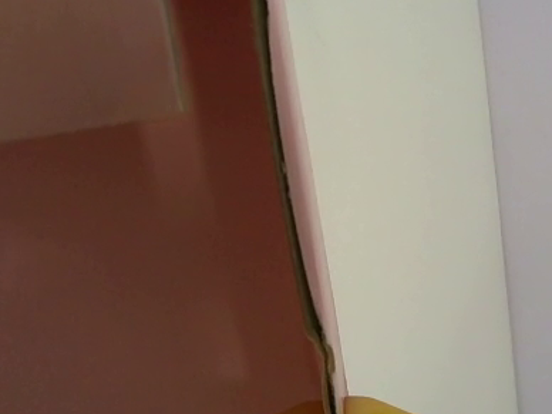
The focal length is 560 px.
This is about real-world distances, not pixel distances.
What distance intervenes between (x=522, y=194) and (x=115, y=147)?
46.6cm

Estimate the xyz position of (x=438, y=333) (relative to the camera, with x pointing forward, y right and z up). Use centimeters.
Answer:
(40.3, 12.2, -9.5)

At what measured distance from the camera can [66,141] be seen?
0.474ft

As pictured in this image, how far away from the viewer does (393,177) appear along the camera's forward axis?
34.0 centimetres

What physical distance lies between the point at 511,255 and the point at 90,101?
1.641 feet

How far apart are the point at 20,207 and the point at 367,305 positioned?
8.34 inches

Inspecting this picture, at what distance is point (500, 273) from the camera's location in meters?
0.55

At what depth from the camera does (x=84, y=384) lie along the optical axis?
5.85 inches

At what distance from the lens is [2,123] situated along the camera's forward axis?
0.444 ft

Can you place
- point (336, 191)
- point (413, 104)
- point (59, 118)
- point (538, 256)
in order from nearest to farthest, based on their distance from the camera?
point (59, 118), point (336, 191), point (413, 104), point (538, 256)

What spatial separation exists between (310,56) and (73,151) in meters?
0.15

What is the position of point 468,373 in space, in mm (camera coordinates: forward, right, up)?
(464, 167, -144)

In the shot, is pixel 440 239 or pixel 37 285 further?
pixel 440 239

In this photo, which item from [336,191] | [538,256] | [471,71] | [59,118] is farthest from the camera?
[538,256]

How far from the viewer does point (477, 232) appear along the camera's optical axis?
0.48 metres

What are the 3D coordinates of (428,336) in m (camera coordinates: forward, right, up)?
(0.387, 0.109, -0.093)

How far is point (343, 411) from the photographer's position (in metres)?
0.08

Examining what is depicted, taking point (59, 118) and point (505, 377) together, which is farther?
point (505, 377)

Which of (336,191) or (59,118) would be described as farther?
(336,191)

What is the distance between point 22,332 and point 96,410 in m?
0.03

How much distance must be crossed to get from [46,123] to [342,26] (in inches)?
7.39

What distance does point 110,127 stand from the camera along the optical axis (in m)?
0.15

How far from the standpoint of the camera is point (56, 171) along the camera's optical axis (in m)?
0.14
